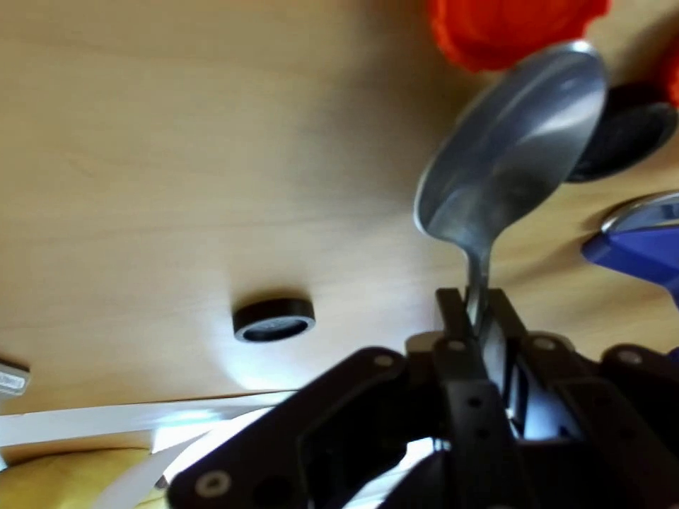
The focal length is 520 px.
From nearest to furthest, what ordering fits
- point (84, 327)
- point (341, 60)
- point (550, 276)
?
point (341, 60) → point (84, 327) → point (550, 276)

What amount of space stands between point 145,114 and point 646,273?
0.195m

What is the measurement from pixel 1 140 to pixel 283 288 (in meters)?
0.105

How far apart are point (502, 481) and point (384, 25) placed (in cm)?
7.5

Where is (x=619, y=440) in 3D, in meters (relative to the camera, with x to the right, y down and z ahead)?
(0.046, 0.031, 0.083)

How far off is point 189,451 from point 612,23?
0.376 metres

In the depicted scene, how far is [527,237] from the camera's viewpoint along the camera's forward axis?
0.623ft

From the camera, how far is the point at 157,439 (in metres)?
0.409

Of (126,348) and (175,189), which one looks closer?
(175,189)

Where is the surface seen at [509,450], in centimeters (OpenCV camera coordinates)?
(2.7, 3.2, 8.1)

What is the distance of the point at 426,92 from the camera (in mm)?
106

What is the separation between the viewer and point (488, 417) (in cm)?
9.1

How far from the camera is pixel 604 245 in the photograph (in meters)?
0.195

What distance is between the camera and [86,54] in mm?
84

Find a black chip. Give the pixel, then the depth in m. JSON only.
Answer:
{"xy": [632, 135], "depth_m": 0.119}

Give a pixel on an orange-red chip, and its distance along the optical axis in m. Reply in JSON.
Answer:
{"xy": [519, 25], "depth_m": 0.088}

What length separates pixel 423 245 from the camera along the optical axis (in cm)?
17.9

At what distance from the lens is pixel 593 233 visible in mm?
198

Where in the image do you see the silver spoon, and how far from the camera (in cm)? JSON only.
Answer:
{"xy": [512, 142], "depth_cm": 10.6}

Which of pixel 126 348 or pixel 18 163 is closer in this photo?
pixel 18 163
